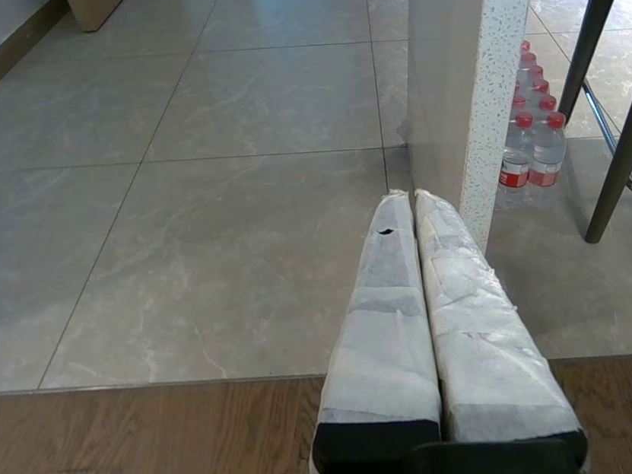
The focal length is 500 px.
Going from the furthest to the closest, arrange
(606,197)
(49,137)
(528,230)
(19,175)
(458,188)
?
(49,137) → (19,175) → (528,230) → (606,197) → (458,188)

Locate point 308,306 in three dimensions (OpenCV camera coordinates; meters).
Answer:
(-0.013, 0.129, 0.926)

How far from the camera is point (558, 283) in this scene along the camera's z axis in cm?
89.6

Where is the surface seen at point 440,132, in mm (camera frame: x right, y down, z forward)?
(174, -146, 680)

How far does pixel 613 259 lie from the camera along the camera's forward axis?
0.920 meters

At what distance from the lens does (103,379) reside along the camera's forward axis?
0.869 meters

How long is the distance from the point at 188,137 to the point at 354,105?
46.1 cm

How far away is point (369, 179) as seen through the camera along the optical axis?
116.6 centimetres

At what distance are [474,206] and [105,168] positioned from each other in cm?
103.0

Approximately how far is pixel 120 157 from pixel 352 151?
0.598 m

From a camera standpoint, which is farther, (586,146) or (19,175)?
(19,175)

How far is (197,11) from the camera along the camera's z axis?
2.000 m

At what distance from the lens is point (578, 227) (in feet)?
3.244

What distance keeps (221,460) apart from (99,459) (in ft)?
0.606

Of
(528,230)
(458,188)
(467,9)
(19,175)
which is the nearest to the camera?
(467,9)

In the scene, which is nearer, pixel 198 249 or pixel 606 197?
pixel 606 197

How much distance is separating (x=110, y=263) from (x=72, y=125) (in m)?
0.613

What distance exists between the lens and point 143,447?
2.547ft

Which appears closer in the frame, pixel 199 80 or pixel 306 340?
pixel 306 340

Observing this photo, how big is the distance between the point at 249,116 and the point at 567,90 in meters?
0.844

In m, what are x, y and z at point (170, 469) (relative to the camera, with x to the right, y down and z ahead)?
(-0.210, 0.339, 0.747)

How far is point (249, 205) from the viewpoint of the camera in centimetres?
114.7

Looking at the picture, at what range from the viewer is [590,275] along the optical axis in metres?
0.901
